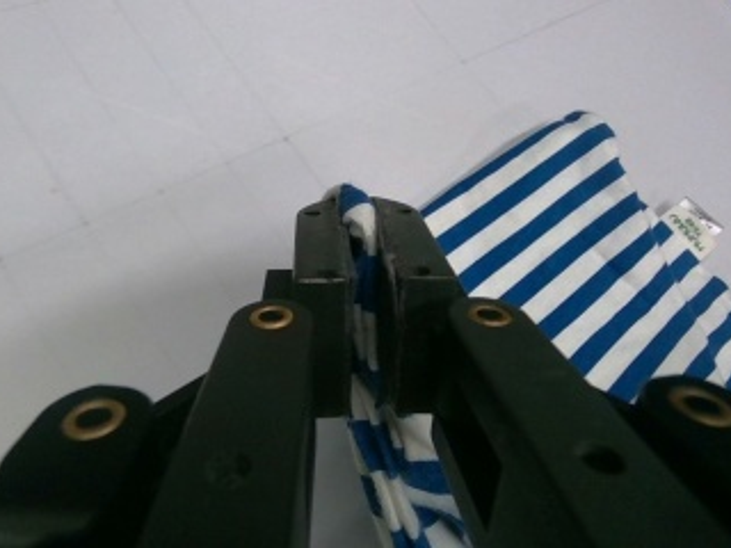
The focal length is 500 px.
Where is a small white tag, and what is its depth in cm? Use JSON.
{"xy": [688, 220], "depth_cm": 26.7}
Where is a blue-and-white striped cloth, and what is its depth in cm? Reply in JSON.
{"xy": [556, 245], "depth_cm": 23.4}
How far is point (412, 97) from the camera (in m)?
0.25
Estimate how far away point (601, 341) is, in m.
0.22
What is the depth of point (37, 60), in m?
0.20
